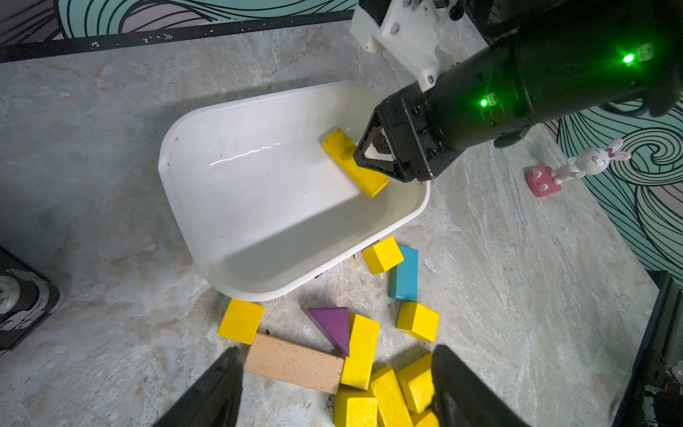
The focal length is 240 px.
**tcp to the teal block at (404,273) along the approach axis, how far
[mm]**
162 millimeters

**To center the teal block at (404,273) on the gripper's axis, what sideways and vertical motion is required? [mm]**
right 80 millimeters; down 94 millimeters

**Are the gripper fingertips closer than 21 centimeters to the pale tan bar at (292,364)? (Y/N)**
Y

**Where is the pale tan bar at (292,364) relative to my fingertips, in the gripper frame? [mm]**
left 41 millimeters; down 121 millimeters; forward 76 millimeters

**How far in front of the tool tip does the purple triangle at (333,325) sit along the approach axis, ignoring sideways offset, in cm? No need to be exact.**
10 centimeters

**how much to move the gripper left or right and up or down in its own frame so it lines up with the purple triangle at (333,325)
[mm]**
left 4 millimeters; down 98 millimeters

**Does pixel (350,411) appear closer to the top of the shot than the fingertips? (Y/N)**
N

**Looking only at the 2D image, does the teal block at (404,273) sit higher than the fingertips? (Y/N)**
Y

